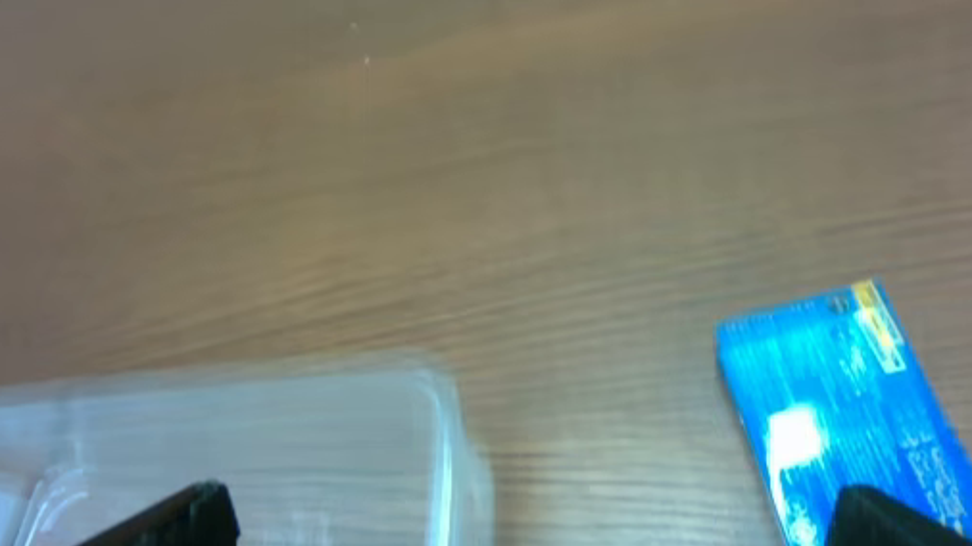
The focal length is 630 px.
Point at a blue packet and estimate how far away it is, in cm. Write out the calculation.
Pixel: (846, 425)
Edges: (761, 472), (940, 408)
Apparent size = sqrt((940 - 761)^2 + (472 - 408)^2) = 190 px
Physical size ≈ 8.2 cm
Distance = focal length * physical size / apparent size = 630 * 8.2 / 190 = 27.2 cm
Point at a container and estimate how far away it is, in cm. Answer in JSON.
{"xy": [333, 445], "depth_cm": 36.8}
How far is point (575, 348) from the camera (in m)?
0.364
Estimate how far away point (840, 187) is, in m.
0.379
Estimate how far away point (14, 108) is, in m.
0.632
